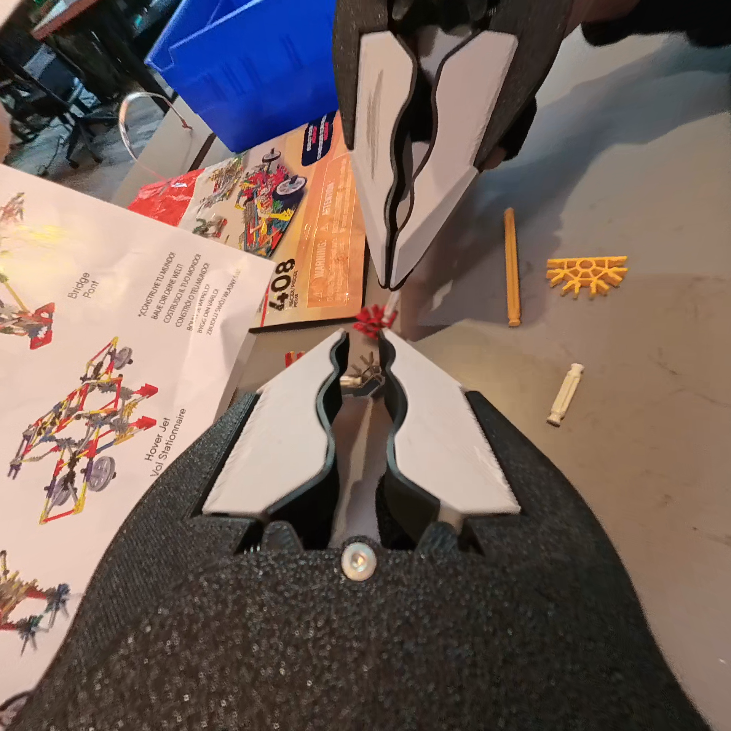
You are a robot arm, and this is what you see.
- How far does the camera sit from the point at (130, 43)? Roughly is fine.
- 1731 mm
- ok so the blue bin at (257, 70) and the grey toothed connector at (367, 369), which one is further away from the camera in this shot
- The blue bin
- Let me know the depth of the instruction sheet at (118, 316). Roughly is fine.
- 100 mm
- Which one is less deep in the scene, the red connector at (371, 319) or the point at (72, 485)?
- The point at (72, 485)
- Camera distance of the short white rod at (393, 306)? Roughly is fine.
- 175 mm
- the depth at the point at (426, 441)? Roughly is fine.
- 78 mm
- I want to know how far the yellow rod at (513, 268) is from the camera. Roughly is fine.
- 190 mm
